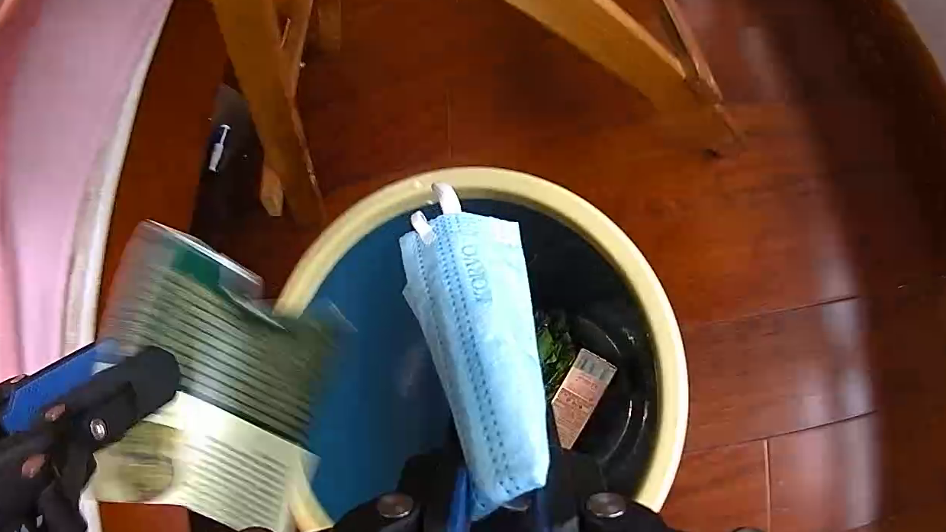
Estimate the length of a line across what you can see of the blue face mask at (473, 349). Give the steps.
Actual span ≈ 2.5 cm
Edge pixels: (431, 356), (536, 340)
Span in the image = sqrt((536 - 431)^2 + (356 - 340)^2) = 106 px
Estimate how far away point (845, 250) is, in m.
0.387
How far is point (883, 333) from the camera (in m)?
0.359
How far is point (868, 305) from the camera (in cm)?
36.9
